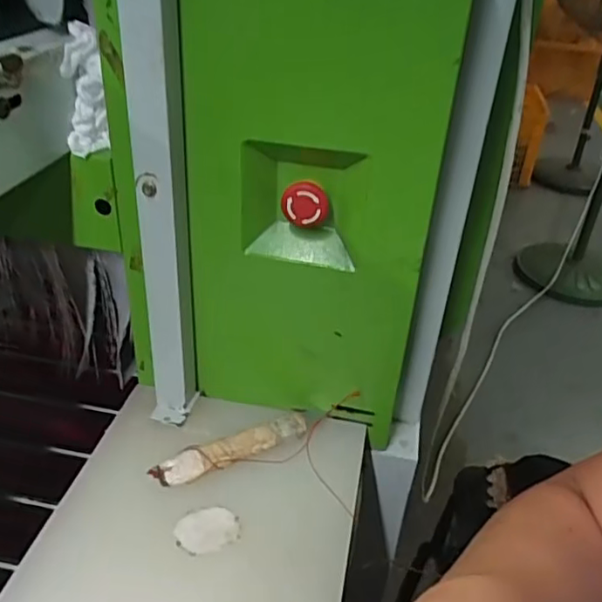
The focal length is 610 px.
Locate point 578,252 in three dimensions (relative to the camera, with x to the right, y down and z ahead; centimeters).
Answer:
(101.6, -17.8, 223.2)

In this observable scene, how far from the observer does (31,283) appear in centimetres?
60.3

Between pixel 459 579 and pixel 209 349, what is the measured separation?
344 mm

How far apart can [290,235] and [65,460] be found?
325 mm

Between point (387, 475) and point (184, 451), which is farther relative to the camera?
point (387, 475)

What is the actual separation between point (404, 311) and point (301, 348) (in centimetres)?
10.5

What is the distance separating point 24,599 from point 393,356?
348 millimetres

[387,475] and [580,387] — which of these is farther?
[580,387]

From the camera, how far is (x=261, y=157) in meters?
0.477

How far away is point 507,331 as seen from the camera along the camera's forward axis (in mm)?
1920

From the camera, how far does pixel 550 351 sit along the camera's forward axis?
1.881 metres

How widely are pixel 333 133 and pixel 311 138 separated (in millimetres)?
26

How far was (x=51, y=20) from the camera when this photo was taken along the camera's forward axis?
47.0 cm

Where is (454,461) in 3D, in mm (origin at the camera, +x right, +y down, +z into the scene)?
(394, 410, 1556)

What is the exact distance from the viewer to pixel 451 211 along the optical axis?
0.498 metres

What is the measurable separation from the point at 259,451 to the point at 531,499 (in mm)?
243

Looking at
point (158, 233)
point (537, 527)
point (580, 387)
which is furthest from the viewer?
point (580, 387)

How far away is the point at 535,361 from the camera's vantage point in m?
1.859

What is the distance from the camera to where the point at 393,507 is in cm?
63.5

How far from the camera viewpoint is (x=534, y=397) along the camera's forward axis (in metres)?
1.756

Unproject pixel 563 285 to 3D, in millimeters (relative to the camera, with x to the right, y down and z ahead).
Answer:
(942, -55, 2186)

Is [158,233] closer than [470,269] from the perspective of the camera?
Yes

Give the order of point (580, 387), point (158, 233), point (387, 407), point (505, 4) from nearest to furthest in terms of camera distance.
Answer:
point (505, 4)
point (158, 233)
point (387, 407)
point (580, 387)
